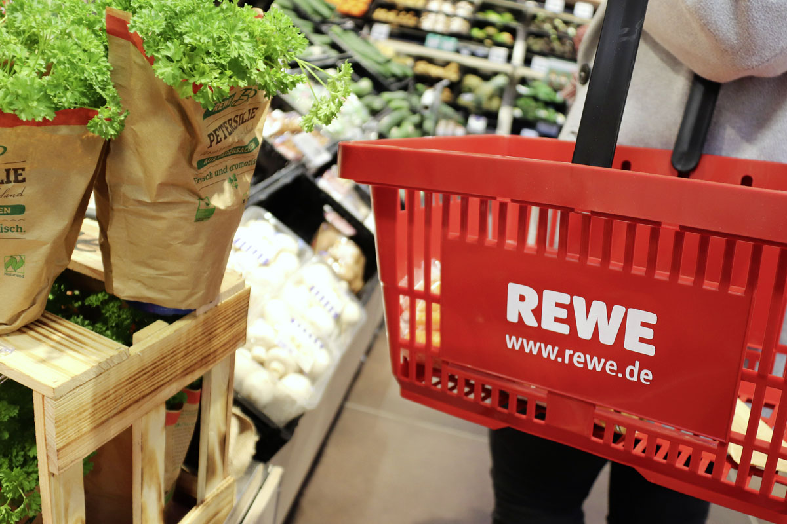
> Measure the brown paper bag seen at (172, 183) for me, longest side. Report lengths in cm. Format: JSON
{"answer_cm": 21.6}
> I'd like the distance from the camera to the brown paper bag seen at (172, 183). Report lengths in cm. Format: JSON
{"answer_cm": 53.2}
